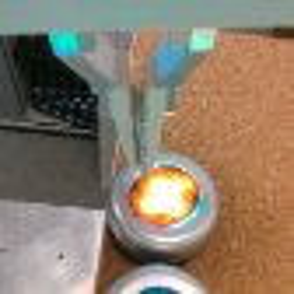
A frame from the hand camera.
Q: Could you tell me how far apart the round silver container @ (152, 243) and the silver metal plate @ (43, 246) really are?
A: 0.519 metres
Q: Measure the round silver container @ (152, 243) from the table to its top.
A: 0.040 metres
